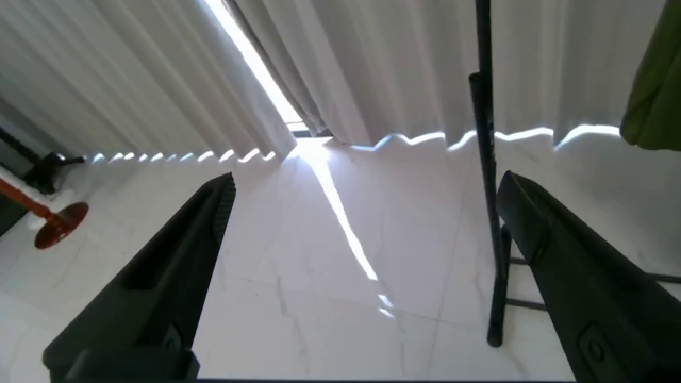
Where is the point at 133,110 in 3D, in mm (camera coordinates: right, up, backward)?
(-1306, 535, -2179)

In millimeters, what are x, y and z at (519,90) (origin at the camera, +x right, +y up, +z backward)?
(684, 386, -1280)

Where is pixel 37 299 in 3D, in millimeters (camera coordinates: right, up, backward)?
(-1684, -595, -1905)

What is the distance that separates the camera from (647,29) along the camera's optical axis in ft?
3.296

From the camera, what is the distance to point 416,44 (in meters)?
1.286

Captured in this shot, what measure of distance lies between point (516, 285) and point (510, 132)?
679mm

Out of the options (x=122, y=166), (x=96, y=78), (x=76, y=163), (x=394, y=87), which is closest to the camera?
(x=394, y=87)

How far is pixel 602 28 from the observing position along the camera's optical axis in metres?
1.043

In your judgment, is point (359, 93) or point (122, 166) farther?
point (122, 166)

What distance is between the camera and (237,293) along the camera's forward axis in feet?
4.631

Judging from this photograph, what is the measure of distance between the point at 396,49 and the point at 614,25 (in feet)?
2.237

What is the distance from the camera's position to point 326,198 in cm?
160.3

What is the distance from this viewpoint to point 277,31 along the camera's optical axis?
143.0 centimetres

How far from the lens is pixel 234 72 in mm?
1618

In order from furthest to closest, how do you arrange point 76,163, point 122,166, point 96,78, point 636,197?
point 76,163
point 122,166
point 96,78
point 636,197

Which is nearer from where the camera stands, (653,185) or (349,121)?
(653,185)

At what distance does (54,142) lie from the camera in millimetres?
2956

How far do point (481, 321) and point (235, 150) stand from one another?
5.267ft

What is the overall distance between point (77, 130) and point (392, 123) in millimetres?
2518

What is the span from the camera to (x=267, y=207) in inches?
67.37

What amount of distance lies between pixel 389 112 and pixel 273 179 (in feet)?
2.293

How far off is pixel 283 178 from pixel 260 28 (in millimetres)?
726

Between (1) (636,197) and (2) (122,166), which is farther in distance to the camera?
(2) (122,166)
